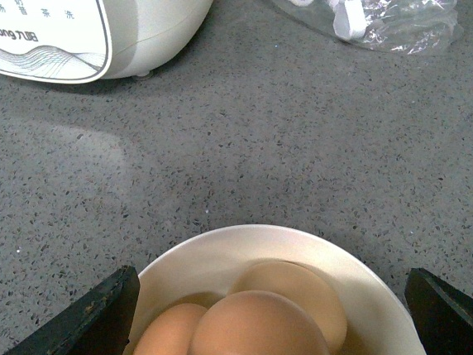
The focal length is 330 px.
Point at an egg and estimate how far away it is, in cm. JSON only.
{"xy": [256, 347], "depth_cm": 8.0}
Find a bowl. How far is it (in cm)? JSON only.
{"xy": [383, 349], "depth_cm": 12.3}
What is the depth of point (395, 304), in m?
0.119
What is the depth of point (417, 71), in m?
0.279
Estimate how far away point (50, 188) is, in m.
0.211
